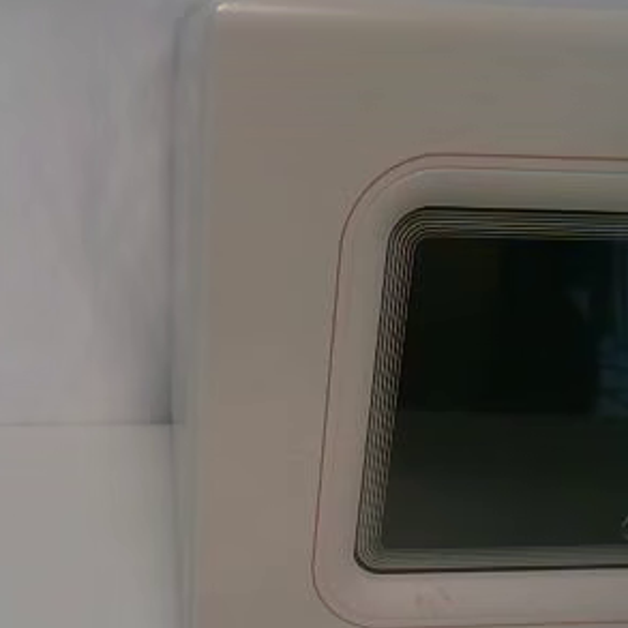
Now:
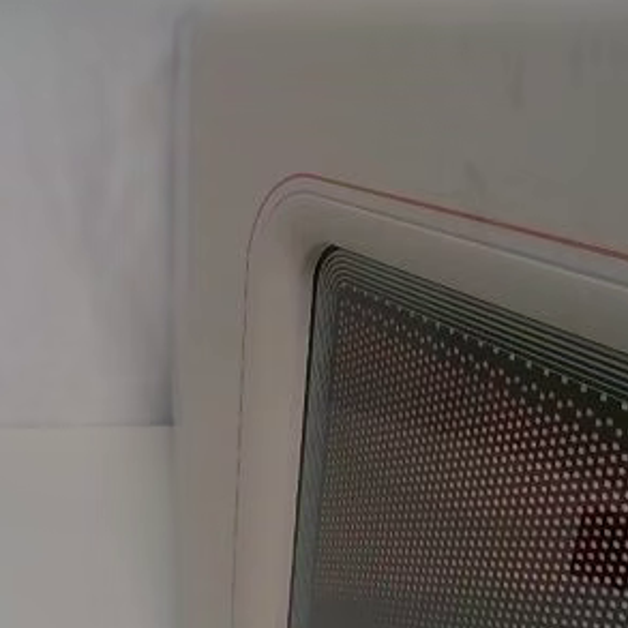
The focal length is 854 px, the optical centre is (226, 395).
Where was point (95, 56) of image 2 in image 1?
[94, 54]
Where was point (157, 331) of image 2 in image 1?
[157, 329]
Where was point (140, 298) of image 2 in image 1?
[140, 297]
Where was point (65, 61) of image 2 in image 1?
[64, 58]
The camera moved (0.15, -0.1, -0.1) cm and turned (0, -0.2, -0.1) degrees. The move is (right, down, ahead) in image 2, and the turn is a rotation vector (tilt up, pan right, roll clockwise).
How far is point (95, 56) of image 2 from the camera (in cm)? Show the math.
Same point in image 1: (94, 54)
Lens distortion: small
Without the rotation = (94, 54) rotated by (0, 0.2, 0.1) degrees = (98, 54)
Shift in x = 98 - 95 = 3 px, too small to triangulate
Depth ~ 47.9 cm
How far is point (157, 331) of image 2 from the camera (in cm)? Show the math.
Same point in image 1: (157, 329)
Lens distortion: small
Without the rotation = (157, 329) rotated by (0, 0.2, 0.1) degrees = (160, 329)
Shift in x = 160 - 157 = 3 px, too small to triangulate
Depth ~ 54.9 cm
